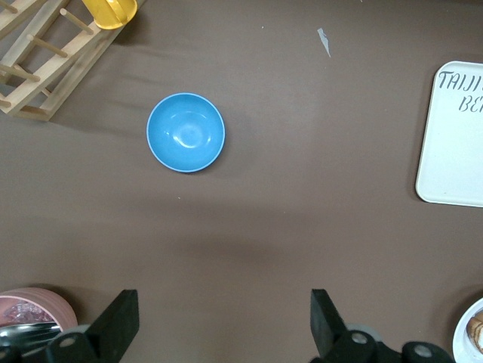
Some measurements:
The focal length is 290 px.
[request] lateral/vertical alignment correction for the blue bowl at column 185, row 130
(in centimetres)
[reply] Depth aside, aligning with the blue bowl needs a move of 9.9 cm to the left and 12.9 cm up.
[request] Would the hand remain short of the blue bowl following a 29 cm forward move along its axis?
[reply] Yes.
